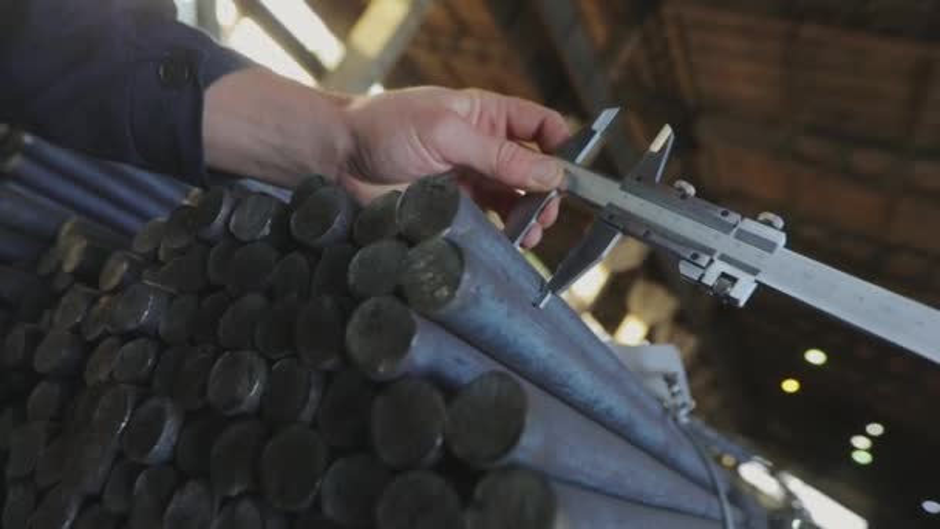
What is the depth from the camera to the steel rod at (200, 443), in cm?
37.3
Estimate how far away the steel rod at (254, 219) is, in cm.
40.5
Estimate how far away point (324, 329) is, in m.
0.337
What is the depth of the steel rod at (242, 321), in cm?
37.6
